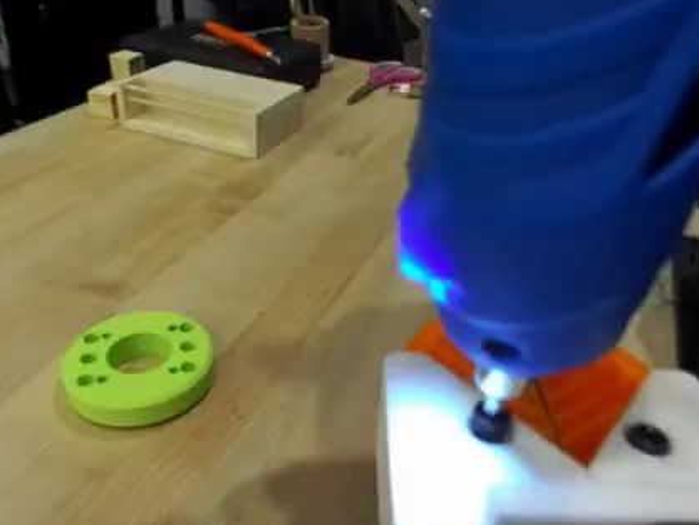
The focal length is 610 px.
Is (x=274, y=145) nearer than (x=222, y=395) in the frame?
No

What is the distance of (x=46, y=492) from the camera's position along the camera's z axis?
31.5cm

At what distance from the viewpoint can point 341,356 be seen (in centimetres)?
41.4

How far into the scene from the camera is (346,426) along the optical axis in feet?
1.188

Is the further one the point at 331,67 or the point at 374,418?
the point at 331,67

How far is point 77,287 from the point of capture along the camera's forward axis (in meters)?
0.460

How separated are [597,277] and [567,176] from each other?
0.075ft

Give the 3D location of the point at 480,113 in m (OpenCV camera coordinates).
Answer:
(0.021, -0.024, 0.099)

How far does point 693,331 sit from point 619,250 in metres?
0.400

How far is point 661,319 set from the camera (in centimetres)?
47.2

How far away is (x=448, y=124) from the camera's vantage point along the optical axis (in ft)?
0.341

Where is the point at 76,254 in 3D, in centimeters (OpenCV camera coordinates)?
(-22.1, -0.7, 49.7)

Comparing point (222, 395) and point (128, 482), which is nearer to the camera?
point (128, 482)

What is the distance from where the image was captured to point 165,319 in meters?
0.403

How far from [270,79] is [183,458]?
21.50 inches

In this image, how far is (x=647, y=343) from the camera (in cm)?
44.7

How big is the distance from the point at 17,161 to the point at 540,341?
0.644m
